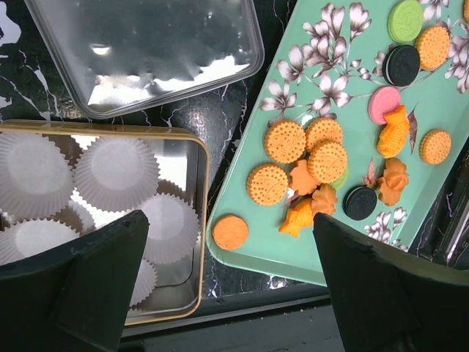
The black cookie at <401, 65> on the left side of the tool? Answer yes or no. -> no
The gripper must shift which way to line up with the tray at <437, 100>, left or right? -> Should be right.
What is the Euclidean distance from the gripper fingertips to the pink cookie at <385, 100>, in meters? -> Estimated at 0.288 meters.
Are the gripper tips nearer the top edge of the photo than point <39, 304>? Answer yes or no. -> Yes.
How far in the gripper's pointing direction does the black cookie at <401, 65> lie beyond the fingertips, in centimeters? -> Around 23.3 centimeters to go.
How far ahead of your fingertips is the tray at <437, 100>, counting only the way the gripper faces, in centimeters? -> Around 24.1 centimeters to go.
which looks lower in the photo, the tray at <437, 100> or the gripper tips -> The gripper tips are lower in the photo.
